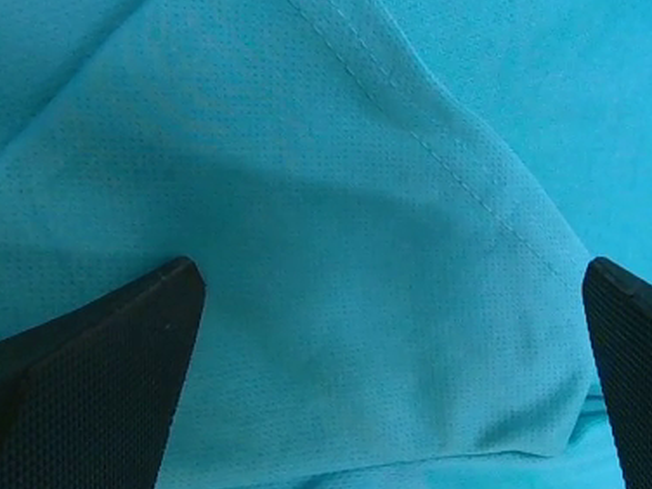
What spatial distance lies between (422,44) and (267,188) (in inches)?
1.96

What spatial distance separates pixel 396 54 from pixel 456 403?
9.0 cm

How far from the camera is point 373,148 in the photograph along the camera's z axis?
0.154 metres

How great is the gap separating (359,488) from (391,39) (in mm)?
116

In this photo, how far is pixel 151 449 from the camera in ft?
0.434

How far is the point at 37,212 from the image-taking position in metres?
0.140

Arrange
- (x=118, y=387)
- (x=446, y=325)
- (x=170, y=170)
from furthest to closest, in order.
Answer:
(x=446, y=325) > (x=170, y=170) > (x=118, y=387)

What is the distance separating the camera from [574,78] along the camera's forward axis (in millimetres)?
175

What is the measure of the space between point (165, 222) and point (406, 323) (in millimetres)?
63

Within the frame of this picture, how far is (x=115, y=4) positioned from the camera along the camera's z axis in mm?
135

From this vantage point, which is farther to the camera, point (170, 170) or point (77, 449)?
point (170, 170)

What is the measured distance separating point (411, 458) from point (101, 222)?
0.099 m

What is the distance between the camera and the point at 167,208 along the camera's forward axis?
148 millimetres

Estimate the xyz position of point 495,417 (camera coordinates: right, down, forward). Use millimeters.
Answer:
(45, 46, 181)

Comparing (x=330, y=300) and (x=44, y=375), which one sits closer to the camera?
(x=44, y=375)

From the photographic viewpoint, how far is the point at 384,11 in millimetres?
146

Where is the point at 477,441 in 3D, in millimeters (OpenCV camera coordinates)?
(41, 53, 183)

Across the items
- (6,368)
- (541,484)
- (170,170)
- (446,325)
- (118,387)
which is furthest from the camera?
(541,484)

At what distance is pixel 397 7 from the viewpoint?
0.152 meters

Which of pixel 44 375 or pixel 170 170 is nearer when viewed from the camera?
pixel 44 375

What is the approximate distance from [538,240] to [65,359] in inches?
4.73

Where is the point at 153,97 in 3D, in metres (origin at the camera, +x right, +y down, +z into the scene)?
(-0.034, -0.029, 0.139)

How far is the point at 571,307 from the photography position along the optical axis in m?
0.184
